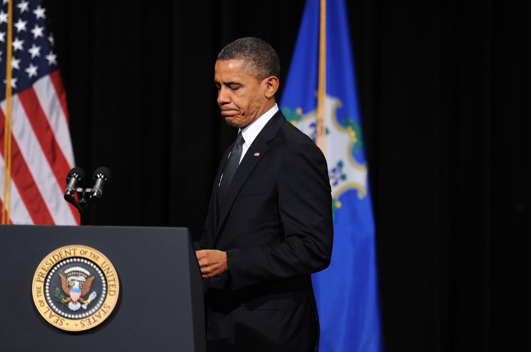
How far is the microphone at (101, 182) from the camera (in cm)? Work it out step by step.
Edges: (105, 167), (92, 197)
Real size across the line of sight ≈ 9.6 cm
Size in the image = √((105 - 92)² + (197 - 167)²) = 33 px
Focal length ≈ 3660 px
Depth = focal length · real size / size in the image = 3660 · 9.6 / 33 = 1064.7 cm
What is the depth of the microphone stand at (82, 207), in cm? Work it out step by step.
Edges: (81, 187), (81, 225)
Real size across the line of sight ≈ 10.7 cm
Size in the image = 225 - 187 = 38 px
Depth = focal length · real size / size in the image = 3660 · 10.7 / 38 = 1030.6 cm
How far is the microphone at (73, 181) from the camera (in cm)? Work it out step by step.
Edges: (77, 166), (71, 196)
Real size across the line of sight ≈ 8.6 cm
Size in the image = √((77 - 71)² + (196 - 166)²) = 31 px
Depth = focal length · real size / size in the image = 3660 · 8.6 / 31 = 1015.4 cm
